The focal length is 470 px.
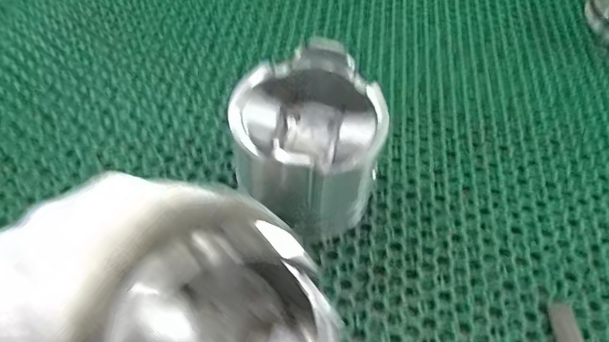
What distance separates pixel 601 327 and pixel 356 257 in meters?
0.15

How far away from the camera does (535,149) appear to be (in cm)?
36.0

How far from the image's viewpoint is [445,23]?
1.449 ft

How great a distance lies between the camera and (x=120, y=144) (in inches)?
13.51

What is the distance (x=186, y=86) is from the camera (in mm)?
378

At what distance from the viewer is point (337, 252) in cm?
30.4

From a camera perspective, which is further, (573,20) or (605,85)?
(573,20)

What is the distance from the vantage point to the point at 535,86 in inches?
15.73

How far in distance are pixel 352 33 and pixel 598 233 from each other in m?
0.25

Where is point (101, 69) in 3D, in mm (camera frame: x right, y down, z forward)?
(-166, -83, 385)

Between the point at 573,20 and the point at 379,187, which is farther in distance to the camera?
the point at 573,20

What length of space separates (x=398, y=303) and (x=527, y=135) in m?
0.18

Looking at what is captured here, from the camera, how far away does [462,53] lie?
1.378 feet

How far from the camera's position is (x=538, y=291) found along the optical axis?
0.969 feet

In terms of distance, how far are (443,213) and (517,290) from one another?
66 mm

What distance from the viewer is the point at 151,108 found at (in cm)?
36.3

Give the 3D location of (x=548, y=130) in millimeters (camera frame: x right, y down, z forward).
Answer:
(194, -32, 373)

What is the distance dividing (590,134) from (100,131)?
0.38 meters

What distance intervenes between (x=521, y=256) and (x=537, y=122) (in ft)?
0.41

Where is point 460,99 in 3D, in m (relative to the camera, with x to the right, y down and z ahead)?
(0.129, -0.059, 0.387)

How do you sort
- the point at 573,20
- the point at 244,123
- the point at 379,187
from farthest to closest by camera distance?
1. the point at 573,20
2. the point at 379,187
3. the point at 244,123

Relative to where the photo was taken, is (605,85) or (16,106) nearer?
(16,106)

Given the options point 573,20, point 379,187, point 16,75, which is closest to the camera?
point 379,187
